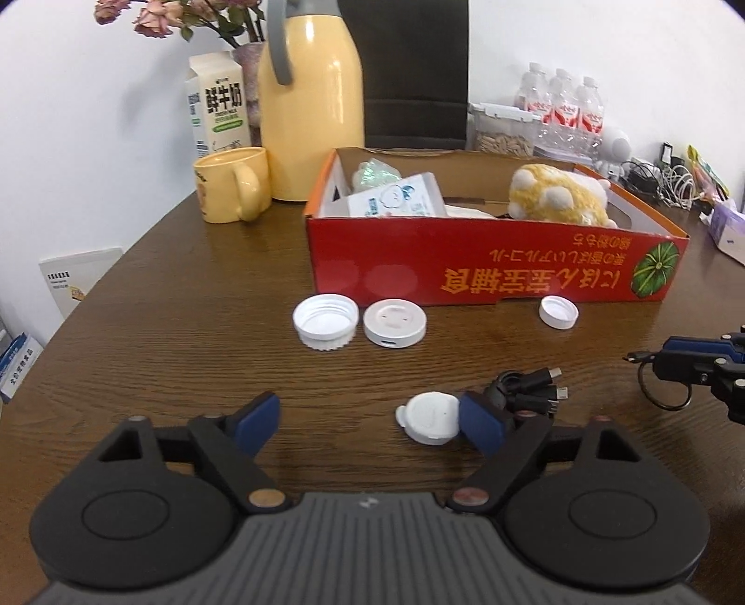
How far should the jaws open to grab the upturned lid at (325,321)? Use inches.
About 1.6 inches, judging by the image.
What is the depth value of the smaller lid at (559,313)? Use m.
Depth: 0.224 metres.
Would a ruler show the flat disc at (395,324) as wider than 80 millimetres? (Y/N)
N.
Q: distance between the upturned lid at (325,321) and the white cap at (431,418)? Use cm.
Approximately 9.1 centimetres.
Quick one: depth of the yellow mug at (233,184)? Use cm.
Looks like 35.9 centimetres.
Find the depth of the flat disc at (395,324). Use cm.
Its depth is about 21.9 centimetres.
